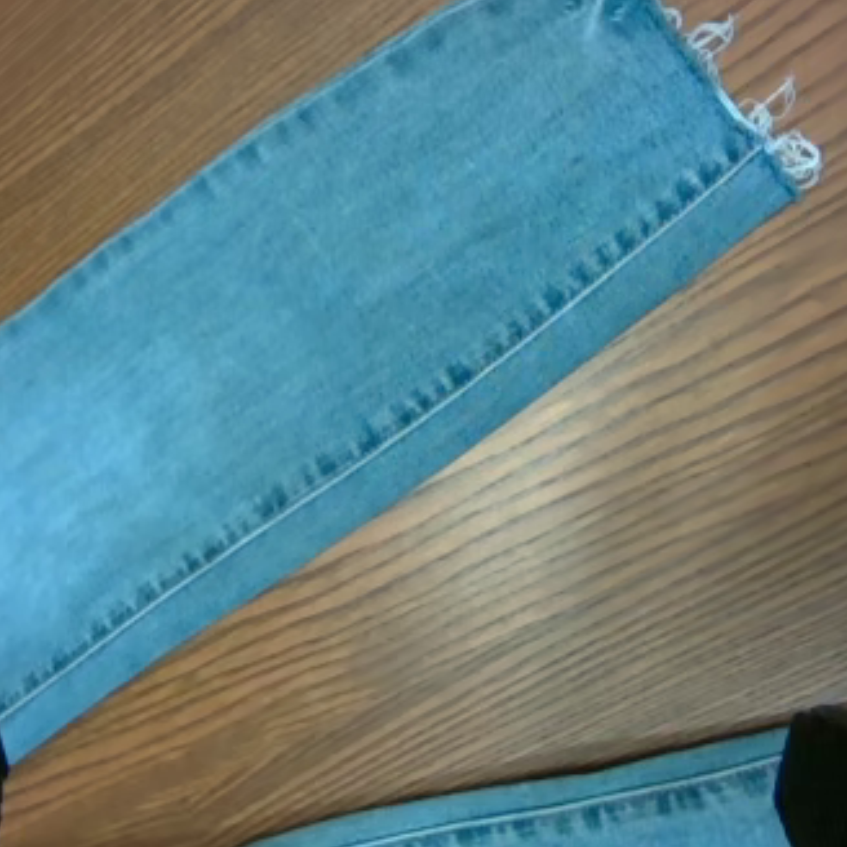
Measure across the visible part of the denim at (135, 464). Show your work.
Real span ≈ 16.9 cm
Edge pixels: (26, 309), (234, 605)
Span in pixels = √((234 − 26)² + (605 − 309)²) = 362 px
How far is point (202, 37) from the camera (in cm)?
35.4
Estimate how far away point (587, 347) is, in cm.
31.4
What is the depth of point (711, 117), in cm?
29.5
